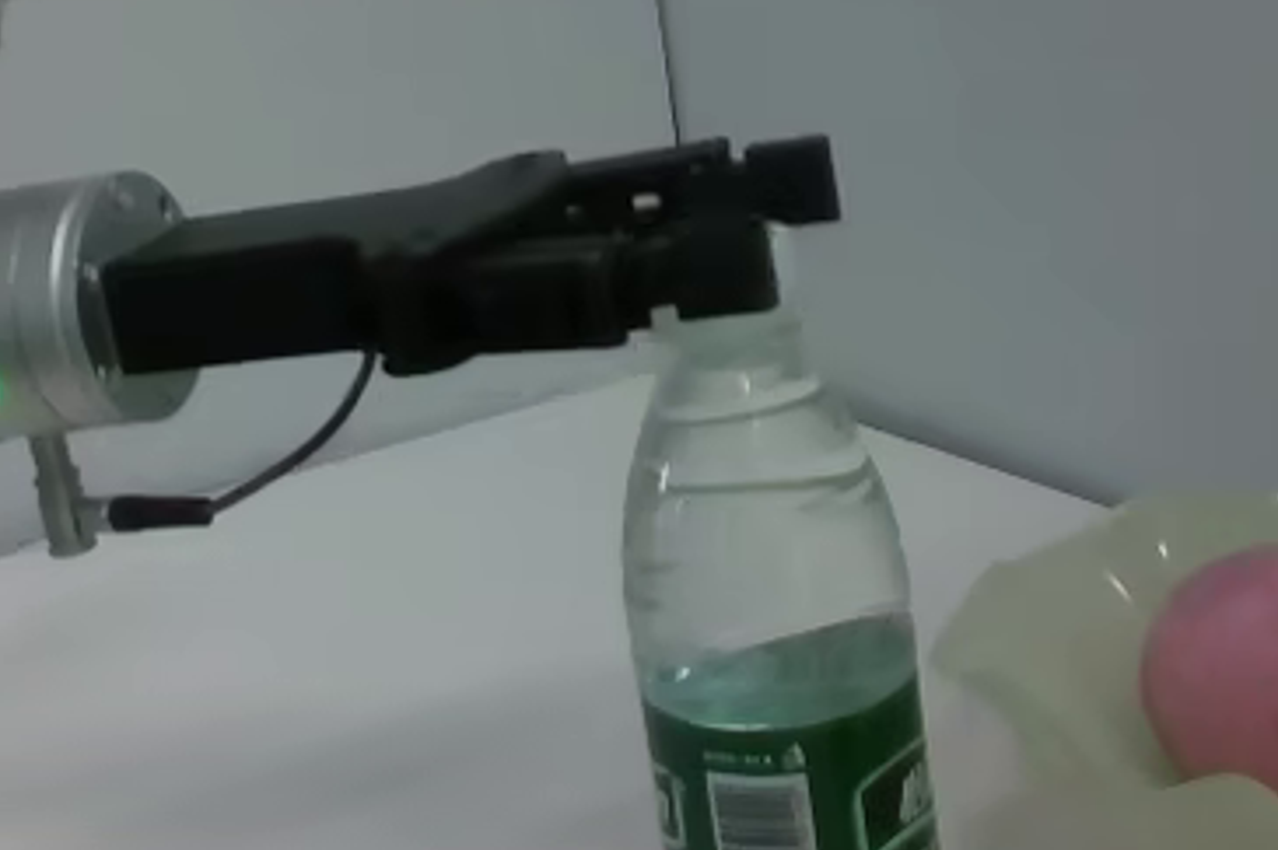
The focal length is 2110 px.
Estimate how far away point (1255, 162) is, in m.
0.657
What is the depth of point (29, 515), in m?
0.885
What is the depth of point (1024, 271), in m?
0.777
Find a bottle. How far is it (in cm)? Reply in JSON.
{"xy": [765, 578], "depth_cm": 43.1}
